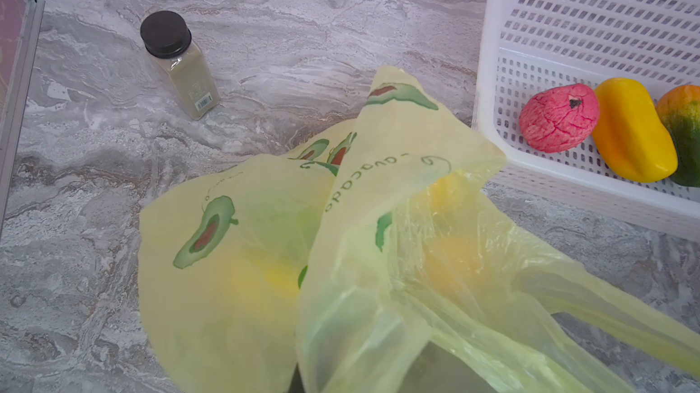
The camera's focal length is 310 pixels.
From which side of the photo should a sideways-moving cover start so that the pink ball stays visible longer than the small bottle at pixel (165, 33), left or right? left
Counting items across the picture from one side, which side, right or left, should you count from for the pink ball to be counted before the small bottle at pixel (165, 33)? right
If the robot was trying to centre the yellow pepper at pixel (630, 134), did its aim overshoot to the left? yes
